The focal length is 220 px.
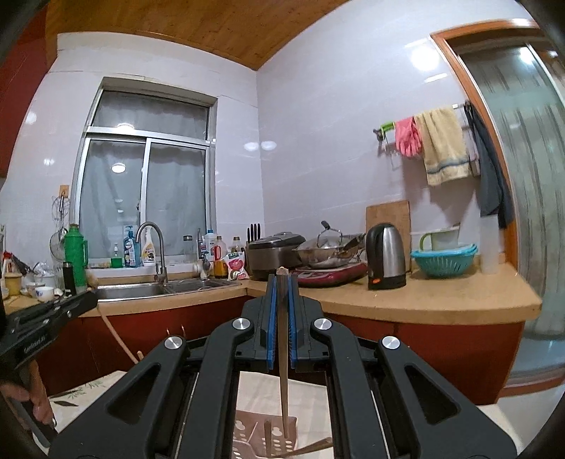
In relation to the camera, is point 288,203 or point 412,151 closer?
point 412,151

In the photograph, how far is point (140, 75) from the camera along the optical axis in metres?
1.18

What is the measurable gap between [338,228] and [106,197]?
163.3 cm

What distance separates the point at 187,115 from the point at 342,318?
1.99m

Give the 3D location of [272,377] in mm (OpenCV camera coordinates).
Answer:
(-30, 441, 531)

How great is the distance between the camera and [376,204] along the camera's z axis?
1099mm

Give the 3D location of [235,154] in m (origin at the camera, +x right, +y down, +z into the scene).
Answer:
(-0.397, -0.612, 1.737)

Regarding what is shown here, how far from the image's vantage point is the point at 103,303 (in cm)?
59.5

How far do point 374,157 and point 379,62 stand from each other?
0.67 m

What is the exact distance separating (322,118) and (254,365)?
5.079 ft

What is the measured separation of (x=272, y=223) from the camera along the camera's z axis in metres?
1.75

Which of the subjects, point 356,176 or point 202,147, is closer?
point 356,176

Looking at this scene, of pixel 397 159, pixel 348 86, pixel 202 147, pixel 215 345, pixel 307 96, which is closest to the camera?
pixel 215 345

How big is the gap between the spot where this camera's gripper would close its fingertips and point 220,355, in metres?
0.07

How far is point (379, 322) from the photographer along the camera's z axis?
516 millimetres

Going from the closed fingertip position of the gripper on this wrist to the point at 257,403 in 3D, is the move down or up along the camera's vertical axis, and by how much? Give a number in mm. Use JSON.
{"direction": "down", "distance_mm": 395}

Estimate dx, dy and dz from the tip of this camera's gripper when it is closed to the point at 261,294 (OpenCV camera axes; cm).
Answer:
(-9.3, 25.8, 79.5)

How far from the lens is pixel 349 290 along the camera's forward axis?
74.2 cm

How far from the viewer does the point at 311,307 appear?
92mm

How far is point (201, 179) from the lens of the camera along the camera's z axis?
66.95 inches

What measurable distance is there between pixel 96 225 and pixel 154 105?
44.76 inches

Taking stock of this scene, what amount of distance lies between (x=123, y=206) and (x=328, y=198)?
143.3 cm

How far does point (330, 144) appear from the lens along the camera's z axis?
4.338 feet

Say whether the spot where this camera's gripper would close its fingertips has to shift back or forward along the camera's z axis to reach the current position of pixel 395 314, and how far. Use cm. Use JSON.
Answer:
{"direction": "forward", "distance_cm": 34.7}

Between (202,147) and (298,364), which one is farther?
(202,147)

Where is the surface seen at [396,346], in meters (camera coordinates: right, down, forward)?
(0.039, 0.041, 0.060)

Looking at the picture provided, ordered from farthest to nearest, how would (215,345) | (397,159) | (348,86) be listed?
(348,86) → (397,159) → (215,345)
